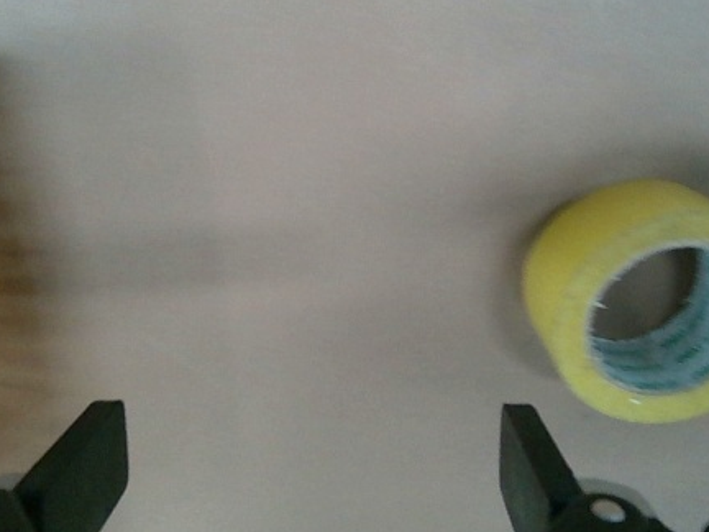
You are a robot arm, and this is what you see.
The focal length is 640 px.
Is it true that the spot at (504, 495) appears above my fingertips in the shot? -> No
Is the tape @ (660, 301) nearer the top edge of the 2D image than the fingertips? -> Yes
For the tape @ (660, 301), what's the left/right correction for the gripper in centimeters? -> Right by 17.1 centimetres
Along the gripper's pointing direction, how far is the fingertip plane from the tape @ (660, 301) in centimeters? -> 16.7 centimetres
